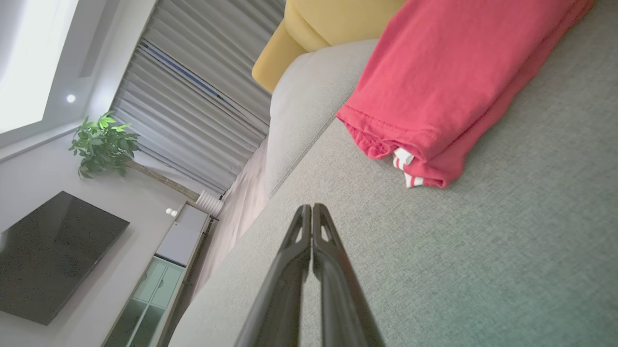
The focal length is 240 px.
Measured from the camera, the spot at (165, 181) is 3.2 m away.
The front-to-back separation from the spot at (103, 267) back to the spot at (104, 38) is 0.6 m.
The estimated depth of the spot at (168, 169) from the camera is 3.9 m.
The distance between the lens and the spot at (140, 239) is 2.6 m.
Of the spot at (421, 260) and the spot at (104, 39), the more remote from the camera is the spot at (104, 39).
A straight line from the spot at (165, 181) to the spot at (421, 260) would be 3.7 m long.
